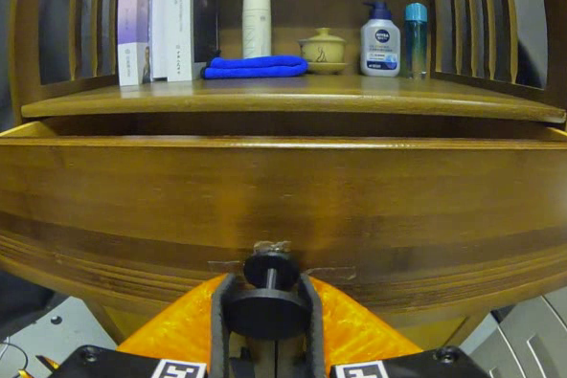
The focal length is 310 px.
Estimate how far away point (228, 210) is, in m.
0.14
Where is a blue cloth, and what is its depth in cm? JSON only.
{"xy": [283, 65], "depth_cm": 39.9}
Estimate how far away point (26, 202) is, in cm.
15.1
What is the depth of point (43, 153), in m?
0.14
